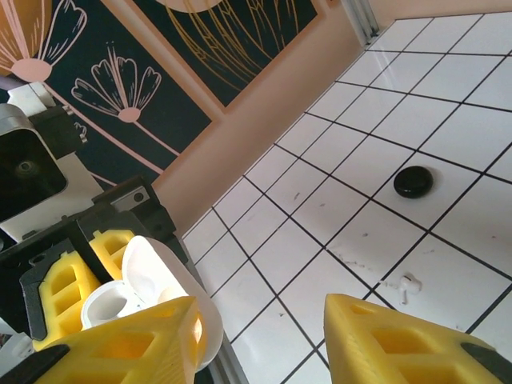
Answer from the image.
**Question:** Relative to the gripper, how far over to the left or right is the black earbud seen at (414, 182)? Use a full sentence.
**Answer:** The left/right displacement of the black earbud seen at (414, 182) relative to the tool tip is 208 millimeters to the right.

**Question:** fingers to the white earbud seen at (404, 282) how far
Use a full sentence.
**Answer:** The white earbud seen at (404, 282) is located 332 millimeters from the end effector's fingertips.

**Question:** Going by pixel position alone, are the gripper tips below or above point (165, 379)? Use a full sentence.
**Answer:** In the photo, the gripper tips are above point (165, 379).

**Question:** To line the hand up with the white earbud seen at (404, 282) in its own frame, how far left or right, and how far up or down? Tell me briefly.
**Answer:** You'd move 172 millimeters to the right and 183 millimeters down.

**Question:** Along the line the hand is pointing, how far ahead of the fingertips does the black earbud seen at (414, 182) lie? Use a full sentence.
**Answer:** Looking down the gripper's axis, the fingertips are behind the black earbud seen at (414, 182) by 317 millimeters.

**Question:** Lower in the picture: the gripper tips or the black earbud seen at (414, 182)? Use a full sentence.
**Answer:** In the picture, the gripper tips appear lower than the black earbud seen at (414, 182).

